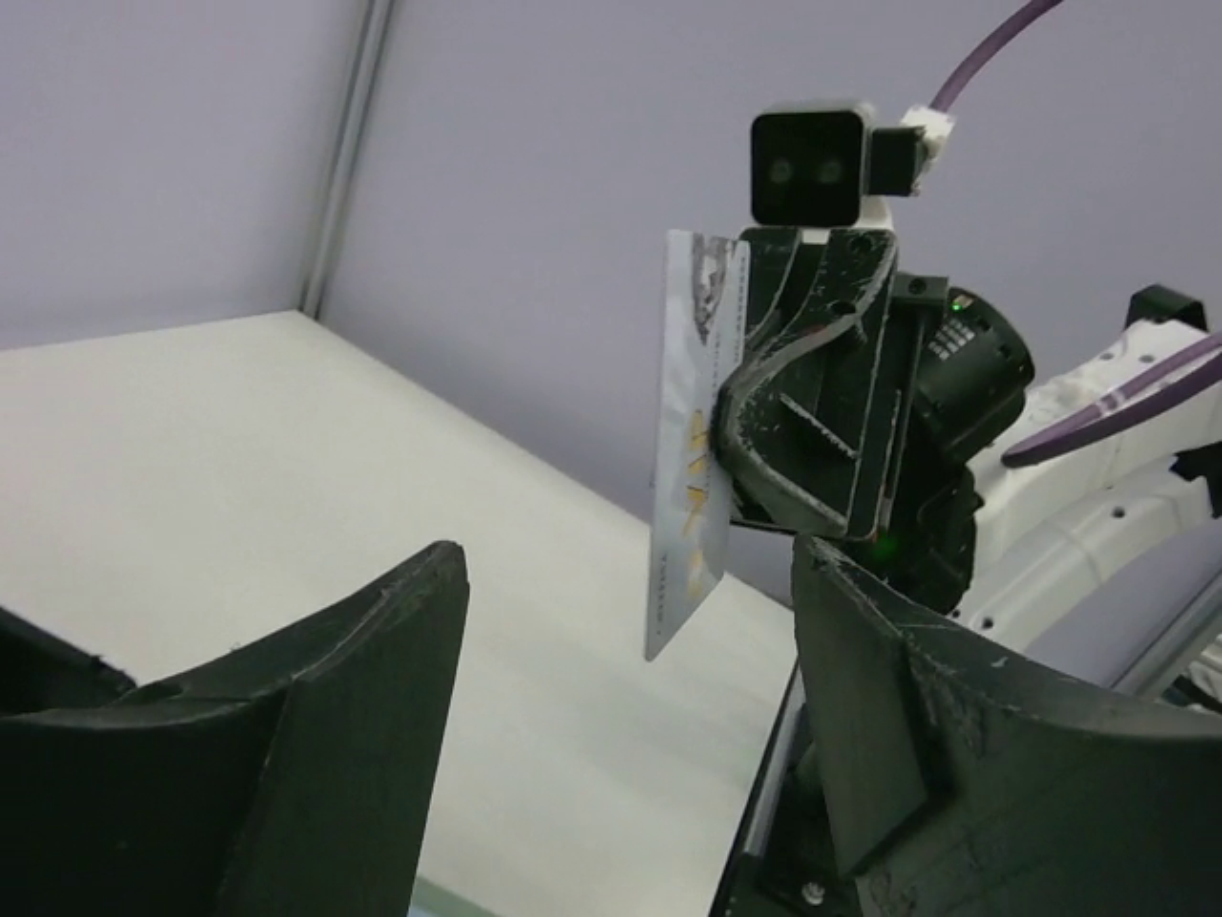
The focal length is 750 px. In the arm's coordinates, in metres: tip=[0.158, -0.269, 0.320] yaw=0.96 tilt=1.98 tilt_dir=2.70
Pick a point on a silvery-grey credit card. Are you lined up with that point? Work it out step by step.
Silvery-grey credit card: at (707, 266)
Spot straight below the gripper: below the picture
Error right in the picture ≈ -0.003 m
Error up in the picture ≈ 0.029 m
Picture right, in the arm's axes = (cos(yaw), sin(yaw)) = (cos(0.96), sin(0.96)) = (0.574, 0.819)
Picture up, in the arm's axes = (-sin(yaw), cos(yaw)) = (-0.819, 0.574)
Move = error right × picture right + error up × picture up = -0.003 × (0.574, 0.819) + 0.029 × (-0.819, 0.574) = (-0.025, 0.014) m
Goal = tip + move = (0.158, -0.269) + (-0.025, 0.014) = (0.133, -0.255) m
Length of the move = √((-0.025)² + 0.014²) = 0.029 m
Lined up (within 0.02 m)? 0.029 ≥ 0.02, so no
